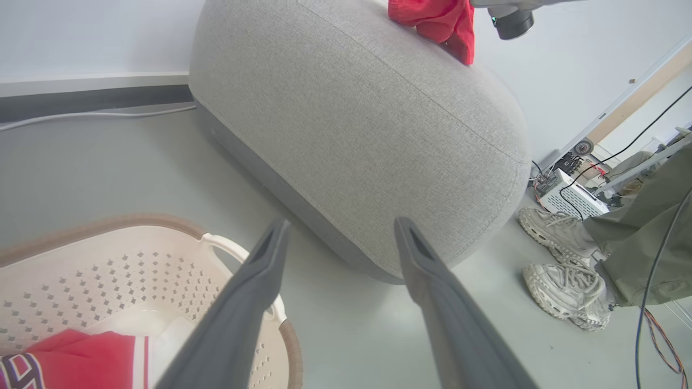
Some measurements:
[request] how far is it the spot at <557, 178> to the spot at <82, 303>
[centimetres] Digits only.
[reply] 162.1
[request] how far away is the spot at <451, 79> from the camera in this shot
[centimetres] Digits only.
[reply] 32.3
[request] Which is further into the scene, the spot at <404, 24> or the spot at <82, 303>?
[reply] spot at <404, 24>
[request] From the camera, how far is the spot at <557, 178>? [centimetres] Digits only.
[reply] 123.6
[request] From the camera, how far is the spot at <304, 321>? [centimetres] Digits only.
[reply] 39.4
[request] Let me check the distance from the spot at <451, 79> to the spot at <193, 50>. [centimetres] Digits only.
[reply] 40.4
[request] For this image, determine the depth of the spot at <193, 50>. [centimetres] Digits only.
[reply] 41.5
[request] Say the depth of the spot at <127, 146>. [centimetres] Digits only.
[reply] 45.4
